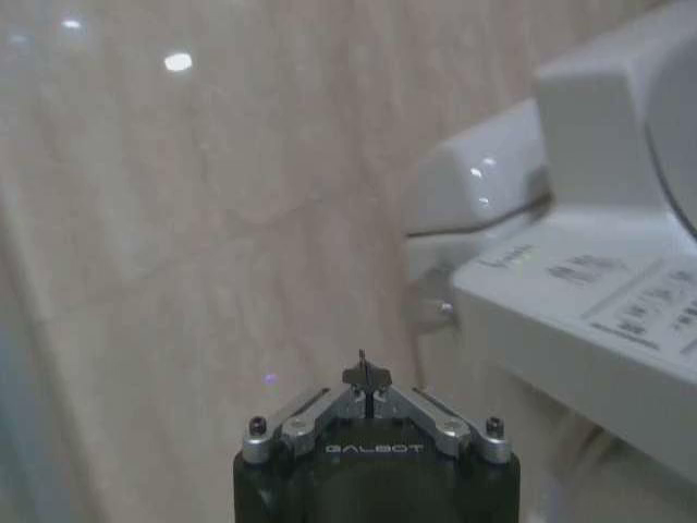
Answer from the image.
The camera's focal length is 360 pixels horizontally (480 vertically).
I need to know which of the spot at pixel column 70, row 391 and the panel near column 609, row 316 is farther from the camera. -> spot at pixel column 70, row 391
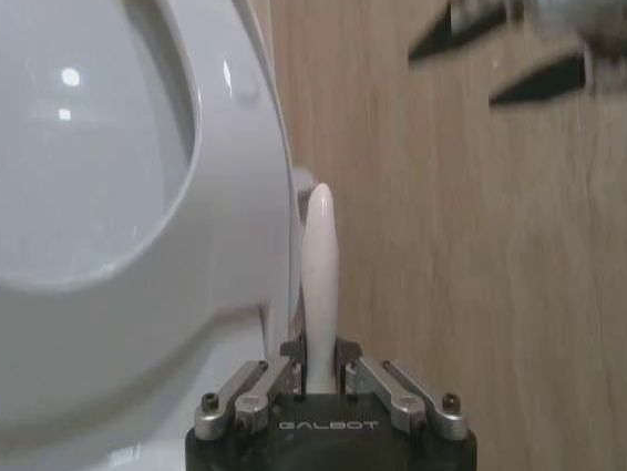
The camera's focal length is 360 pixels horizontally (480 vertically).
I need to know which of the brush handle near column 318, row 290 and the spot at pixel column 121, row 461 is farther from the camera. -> spot at pixel column 121, row 461
